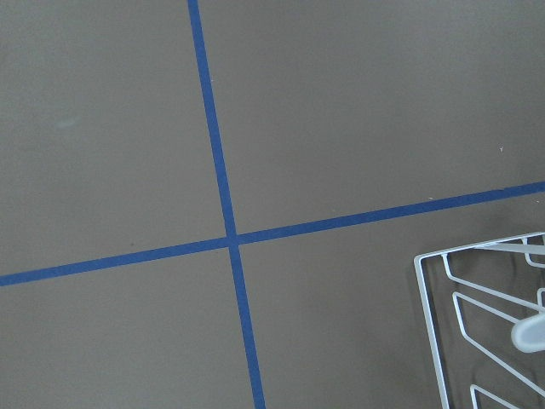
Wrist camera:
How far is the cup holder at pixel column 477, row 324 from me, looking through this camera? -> Approx. 38.1 centimeters.
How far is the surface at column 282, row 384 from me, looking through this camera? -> Approx. 38.0 centimeters.
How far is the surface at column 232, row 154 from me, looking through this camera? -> Approx. 39.2 centimeters.
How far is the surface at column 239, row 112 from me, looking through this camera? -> Approx. 39.4 centimeters.
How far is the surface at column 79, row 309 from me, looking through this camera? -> Approx. 38.4 centimeters.
